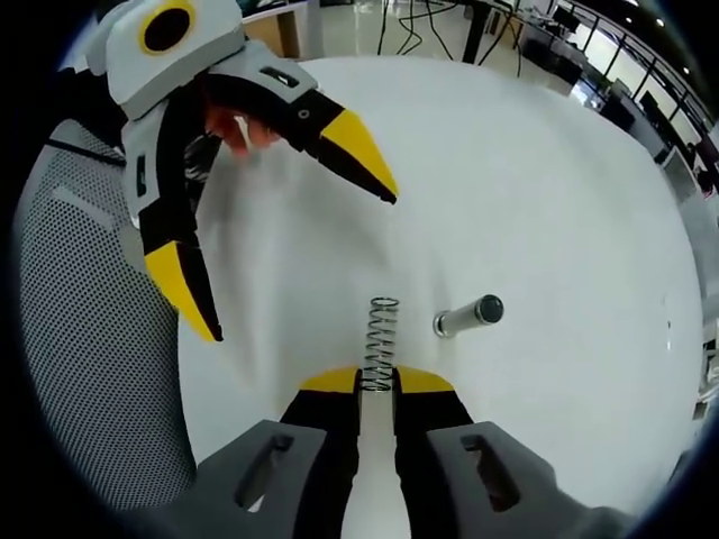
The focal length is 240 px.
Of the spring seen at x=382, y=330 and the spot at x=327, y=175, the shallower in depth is the spring seen at x=382, y=330.
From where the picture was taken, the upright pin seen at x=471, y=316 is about 90 mm away.
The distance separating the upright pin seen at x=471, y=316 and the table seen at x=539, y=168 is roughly 208 mm.
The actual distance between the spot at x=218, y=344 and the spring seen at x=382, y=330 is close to 108 mm.
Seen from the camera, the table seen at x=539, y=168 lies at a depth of 187 mm.
